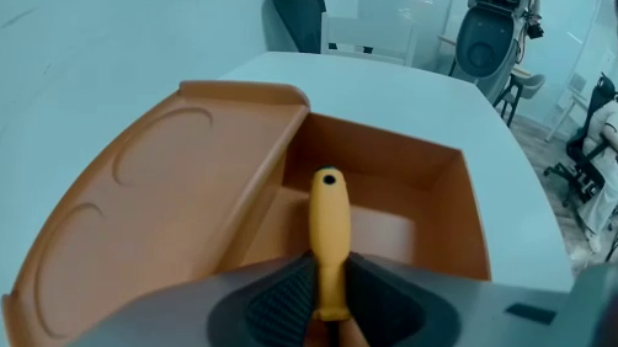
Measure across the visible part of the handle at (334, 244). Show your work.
True span: about 2.4 cm
Endpoints: (310, 244), (350, 244)
Span in pixels = 350 - 310 = 40 px
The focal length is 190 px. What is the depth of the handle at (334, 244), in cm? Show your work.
Depth = focal length * true span / span in pixels = 190 * 2.4 / 40 = 11.4 cm
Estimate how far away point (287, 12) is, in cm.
77.6
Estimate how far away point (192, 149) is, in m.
0.101
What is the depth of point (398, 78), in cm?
37.1
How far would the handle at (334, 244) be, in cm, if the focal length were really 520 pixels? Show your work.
Depth = focal length * true span / span in pixels = 520 * 2.4 / 40 = 31.2 cm
